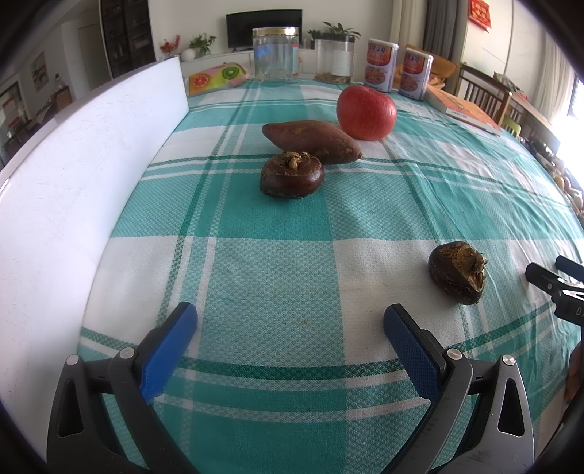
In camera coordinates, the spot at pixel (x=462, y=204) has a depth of 164 millimetres.
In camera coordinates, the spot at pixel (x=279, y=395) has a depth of 87 millimetres.
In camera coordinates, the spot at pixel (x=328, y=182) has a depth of 171 millimetres.
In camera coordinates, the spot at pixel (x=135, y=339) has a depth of 97 millimetres.
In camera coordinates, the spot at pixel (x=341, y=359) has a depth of 97 millimetres.
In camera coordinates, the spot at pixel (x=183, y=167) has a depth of 190 millimetres.
